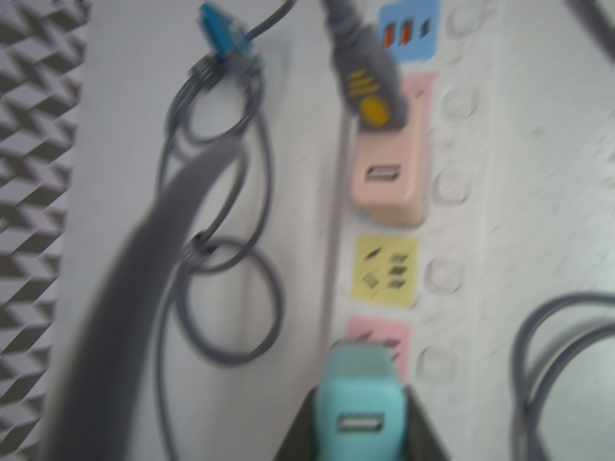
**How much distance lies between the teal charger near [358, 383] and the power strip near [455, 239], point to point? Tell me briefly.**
That's roughly 91 millimetres.

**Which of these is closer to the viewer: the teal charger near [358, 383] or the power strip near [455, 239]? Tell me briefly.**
The teal charger, it seems.

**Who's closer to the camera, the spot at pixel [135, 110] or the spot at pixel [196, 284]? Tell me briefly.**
Looks like the spot at pixel [196, 284].

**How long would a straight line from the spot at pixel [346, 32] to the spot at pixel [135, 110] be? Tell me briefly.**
Somewhere around 324 millimetres.

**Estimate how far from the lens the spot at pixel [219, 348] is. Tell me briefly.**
222 millimetres.

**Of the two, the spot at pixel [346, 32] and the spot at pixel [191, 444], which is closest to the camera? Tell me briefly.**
That would be the spot at pixel [346, 32].

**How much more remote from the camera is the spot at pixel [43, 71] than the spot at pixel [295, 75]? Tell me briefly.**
146 millimetres behind.

